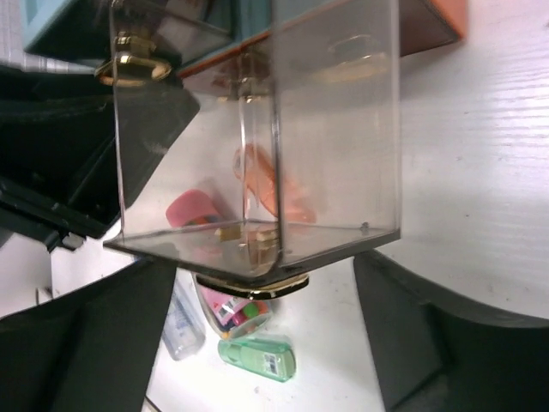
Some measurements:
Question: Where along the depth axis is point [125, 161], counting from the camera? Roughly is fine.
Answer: Maybe 169 mm.

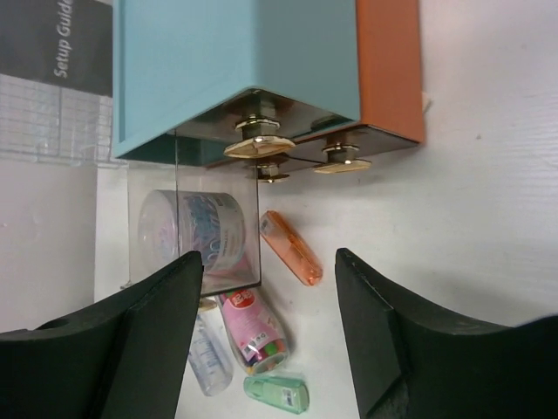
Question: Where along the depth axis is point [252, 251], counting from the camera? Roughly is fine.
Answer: Maybe 227 mm.

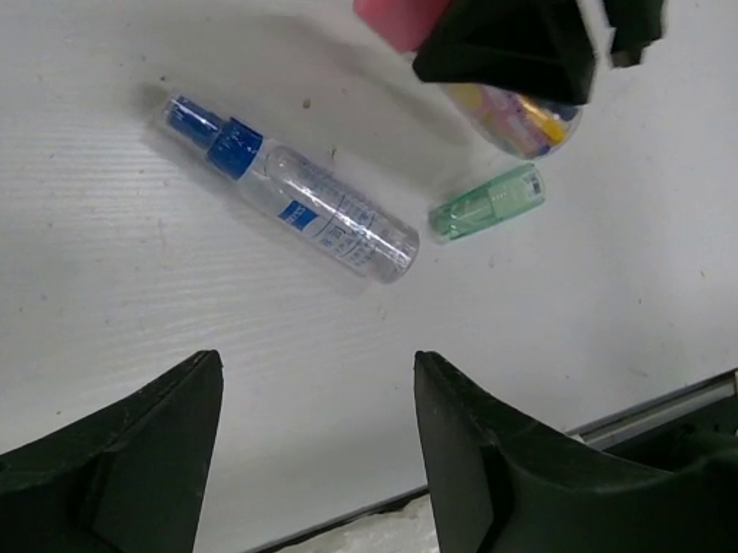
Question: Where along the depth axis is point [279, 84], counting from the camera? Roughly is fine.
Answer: Maybe 278 mm.

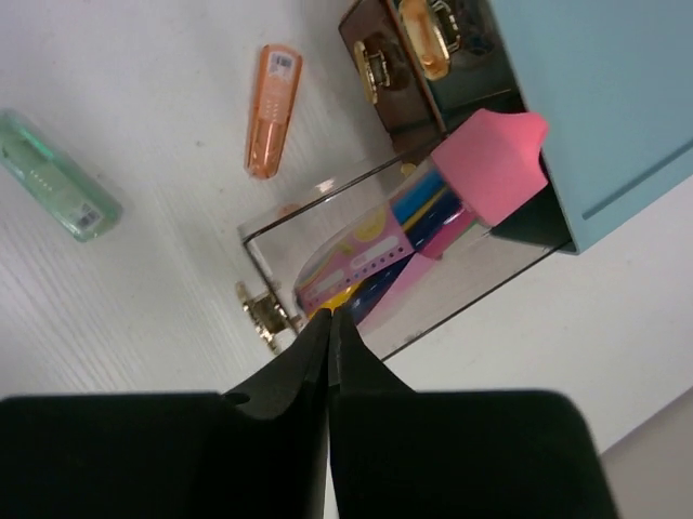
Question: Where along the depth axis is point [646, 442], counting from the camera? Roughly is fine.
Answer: Maybe 452 mm.

